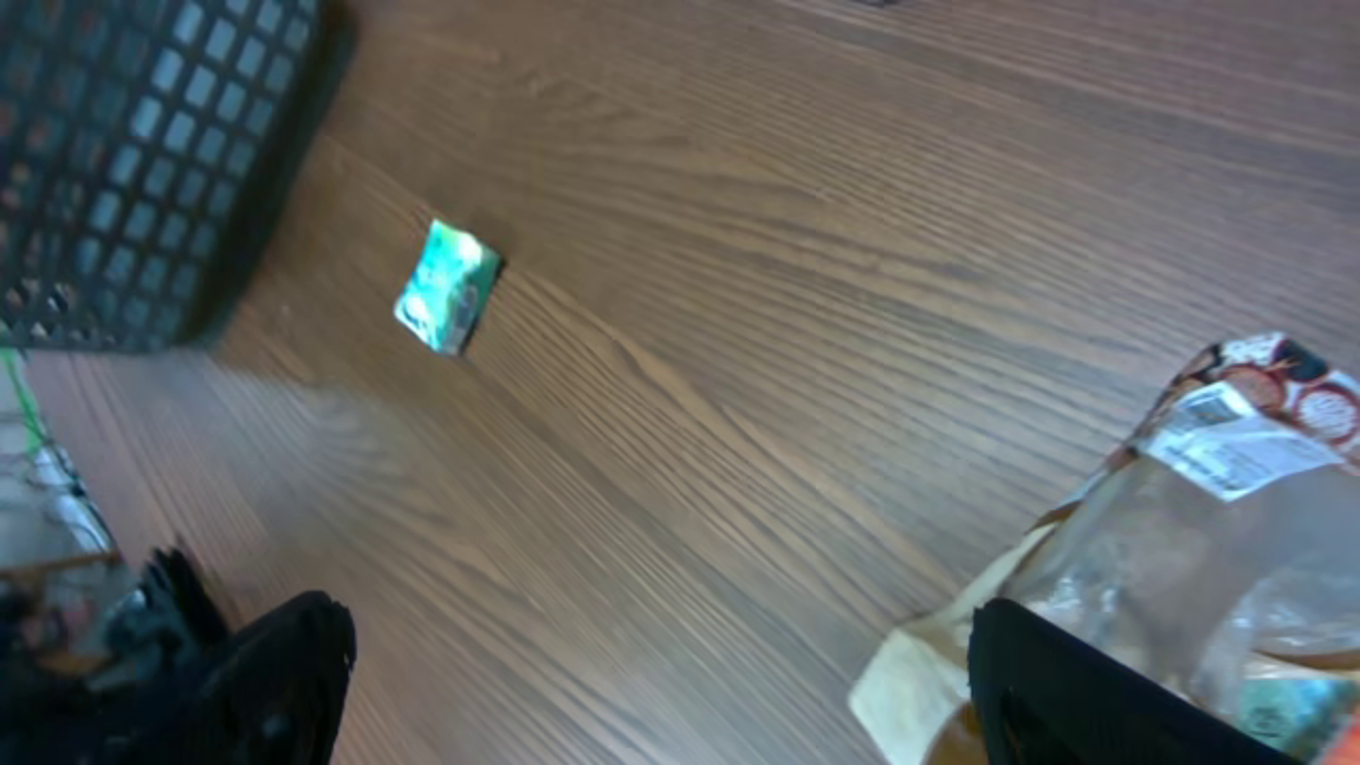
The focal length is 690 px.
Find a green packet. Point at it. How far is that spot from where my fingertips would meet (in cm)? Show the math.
Where the fingertips would meet: at (672, 632), depth ~ 9.5 cm
Green packet: at (447, 294), depth ~ 43.6 cm
Forward = object depth - fingertip depth = 43.6 - 9.5 = 34.1 cm
Right of the fingertips ~ -14.3 cm
Down from the fingertips ~ -8.9 cm
Straight-line distance = sqrt(forward**2 + right**2 + down**2) = sqrt(34.1**2 + (-14.3)**2 + (-8.9)**2) = 38.0 cm
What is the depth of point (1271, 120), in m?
0.28
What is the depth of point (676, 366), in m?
0.39
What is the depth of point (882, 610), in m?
0.32
